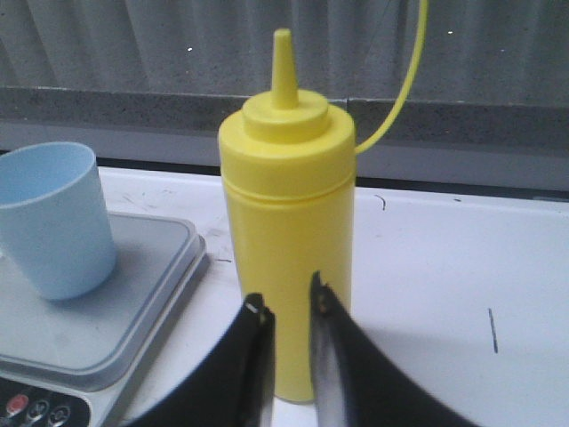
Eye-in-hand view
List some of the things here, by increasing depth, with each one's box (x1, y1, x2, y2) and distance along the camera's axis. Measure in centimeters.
- yellow squeeze bottle: [219, 29, 356, 402], 18.2 cm
- light blue cup: [0, 142, 116, 300], 25.1 cm
- silver kitchen scale: [0, 214, 205, 427], 25.3 cm

